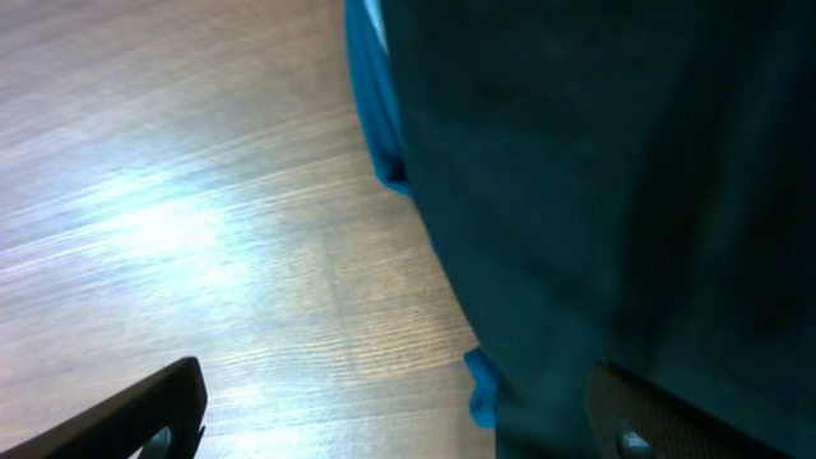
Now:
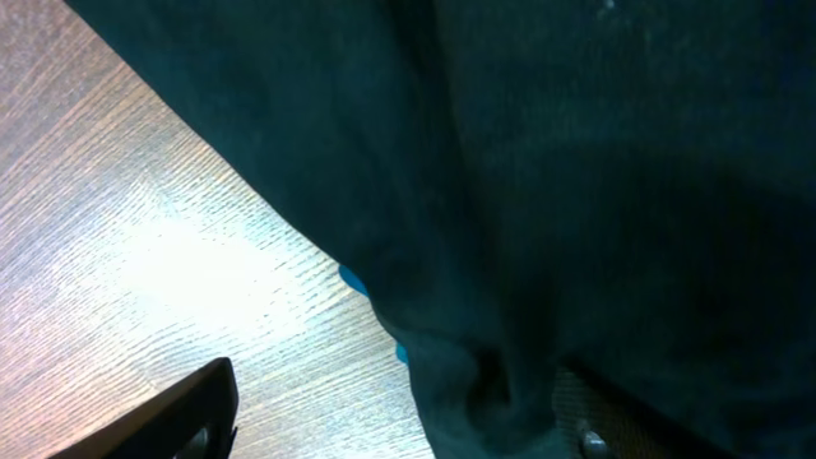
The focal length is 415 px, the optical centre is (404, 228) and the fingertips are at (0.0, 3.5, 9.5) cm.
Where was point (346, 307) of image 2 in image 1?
[441, 372]
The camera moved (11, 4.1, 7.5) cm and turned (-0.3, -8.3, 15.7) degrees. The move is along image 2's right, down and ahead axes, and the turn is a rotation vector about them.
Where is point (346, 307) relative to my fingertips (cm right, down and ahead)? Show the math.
In image 1: (441, 372)
Lens distortion: small
With the camera's turn undone = (441, 372) rotated by (0.3, 8.3, -15.7) degrees = (541, 350)
Shift in x = 541 - 346 = 195 px
Pixels from centre = 541 - 404 = 137 px
Depth = (focal length × move right - pixels from centre × move ahead) / shift = (415 × 11 - 137 × 7.5) / 195 = (4565 - 1027.5) / 195 = 3537.5 / 195 = 18.1 cm
Right of the camera = (x - centre x) × depth / focal length = (346 - 404) × 18.1 / 415 = -2.5 cm
Down from the camera = (y - centre y) × depth / focal length = (307 - 228) × 18.1 / 415 = 3.4 cm
From the fingertips = (right, down, depth) - fingertips = (-2.5, 3.4, 18.1) - (0.0, 3.5, 9.5) = (-2.5, -0.1, 8.6) cm
Would the fingertips close on that exact spot? no
